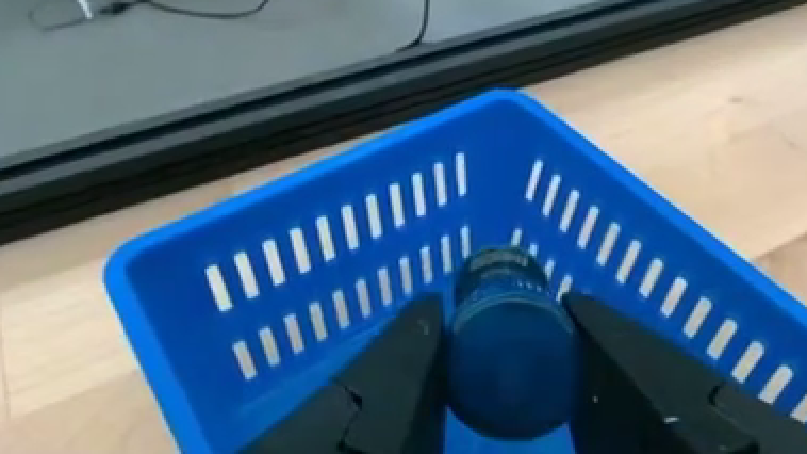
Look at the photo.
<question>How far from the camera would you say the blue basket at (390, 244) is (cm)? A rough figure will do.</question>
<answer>about 19 cm</answer>
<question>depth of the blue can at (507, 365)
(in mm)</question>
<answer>about 87 mm</answer>
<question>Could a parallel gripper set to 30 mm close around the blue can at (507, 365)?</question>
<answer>yes</answer>
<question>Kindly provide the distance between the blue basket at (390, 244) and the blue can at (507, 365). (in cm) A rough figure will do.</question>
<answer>about 10 cm</answer>
